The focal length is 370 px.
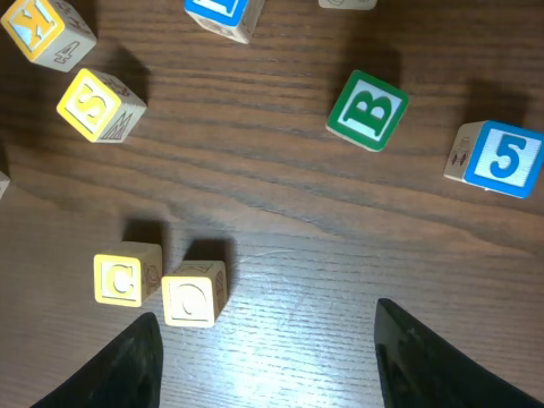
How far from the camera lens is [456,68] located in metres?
0.197

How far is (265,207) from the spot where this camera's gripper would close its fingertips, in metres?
0.132

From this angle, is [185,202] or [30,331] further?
[30,331]

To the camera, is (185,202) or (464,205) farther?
(185,202)

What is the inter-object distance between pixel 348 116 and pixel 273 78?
5.6cm

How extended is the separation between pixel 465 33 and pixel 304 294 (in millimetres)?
169

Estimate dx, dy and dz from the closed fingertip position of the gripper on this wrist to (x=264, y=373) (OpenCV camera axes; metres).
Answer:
(-0.001, 0.076, 0.145)

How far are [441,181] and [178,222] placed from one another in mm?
157

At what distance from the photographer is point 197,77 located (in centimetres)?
21.6

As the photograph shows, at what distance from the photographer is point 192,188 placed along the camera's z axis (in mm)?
227

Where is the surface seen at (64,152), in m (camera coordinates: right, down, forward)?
(-0.137, -0.034, 0.236)

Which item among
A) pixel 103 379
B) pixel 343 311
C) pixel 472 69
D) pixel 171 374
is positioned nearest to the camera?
pixel 103 379

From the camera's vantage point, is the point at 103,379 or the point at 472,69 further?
the point at 472,69

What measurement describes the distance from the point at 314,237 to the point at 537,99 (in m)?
0.137

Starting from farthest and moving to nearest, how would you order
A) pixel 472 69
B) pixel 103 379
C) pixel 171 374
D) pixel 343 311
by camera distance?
pixel 171 374
pixel 343 311
pixel 472 69
pixel 103 379

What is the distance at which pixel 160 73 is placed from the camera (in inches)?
8.62

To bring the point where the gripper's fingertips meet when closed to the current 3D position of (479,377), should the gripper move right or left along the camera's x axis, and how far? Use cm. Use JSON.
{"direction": "right", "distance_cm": 3.7}

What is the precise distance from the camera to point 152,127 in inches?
8.84

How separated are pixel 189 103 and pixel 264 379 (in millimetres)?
182

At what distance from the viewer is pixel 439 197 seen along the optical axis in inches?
8.19

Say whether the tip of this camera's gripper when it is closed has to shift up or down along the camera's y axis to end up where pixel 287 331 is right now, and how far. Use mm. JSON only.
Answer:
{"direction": "down", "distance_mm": 46}

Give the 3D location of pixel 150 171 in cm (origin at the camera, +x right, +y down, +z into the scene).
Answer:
(-7.7, -2.0, 22.9)

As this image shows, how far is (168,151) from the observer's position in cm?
22.6

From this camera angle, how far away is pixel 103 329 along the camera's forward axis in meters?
0.252

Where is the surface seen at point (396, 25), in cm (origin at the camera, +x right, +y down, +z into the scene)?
(6.6, -9.5, 19.8)

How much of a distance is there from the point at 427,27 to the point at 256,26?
0.302ft

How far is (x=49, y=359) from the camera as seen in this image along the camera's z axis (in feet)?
0.861
